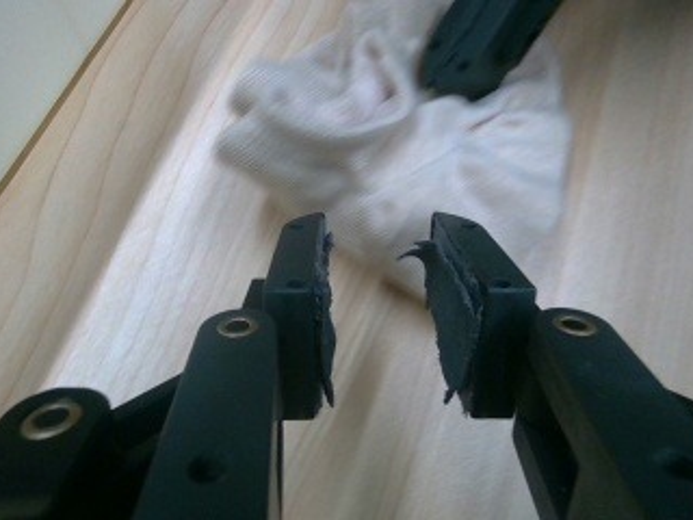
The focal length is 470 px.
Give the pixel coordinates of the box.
no box in this image
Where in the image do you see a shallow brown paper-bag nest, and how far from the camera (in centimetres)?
not visible
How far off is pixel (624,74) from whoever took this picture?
17.5 cm
